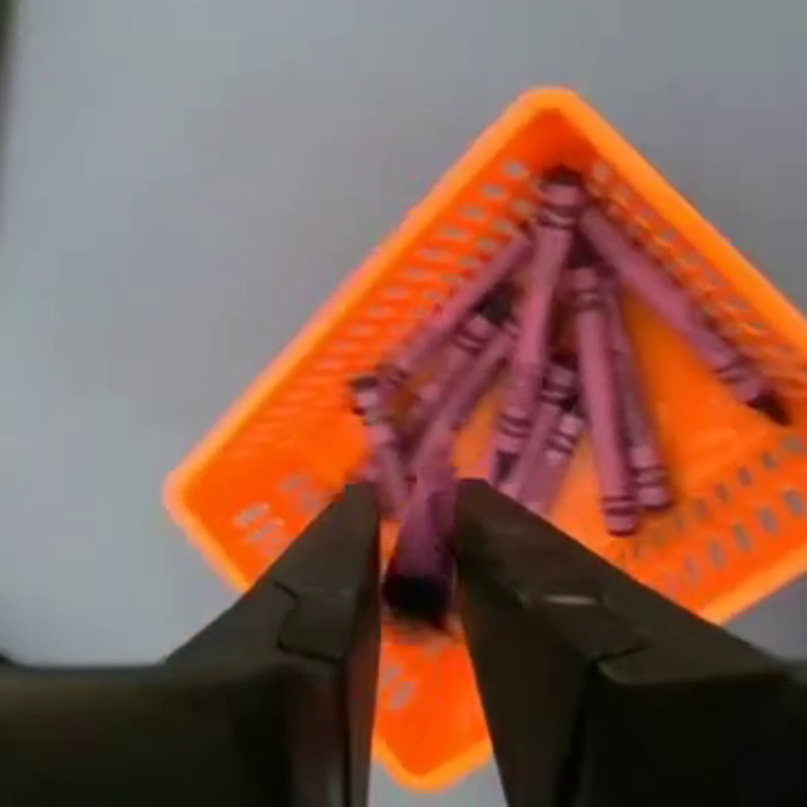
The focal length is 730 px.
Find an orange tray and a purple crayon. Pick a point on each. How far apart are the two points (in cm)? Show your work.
Orange tray: at (790, 492), depth ≈ 17.0 cm
Purple crayon: at (651, 283), depth ≈ 18.9 cm
Offset in the image plane ≈ 5.7 cm
Depth offset = 18.9 - 17.0 = 1.9 cm
Distance = √(offset in the image plane² + depth offset²) = √(5.7² + 1.9²) = 6.0 cm
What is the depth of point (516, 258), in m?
0.207
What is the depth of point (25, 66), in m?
0.276
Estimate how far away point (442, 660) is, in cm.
23.1
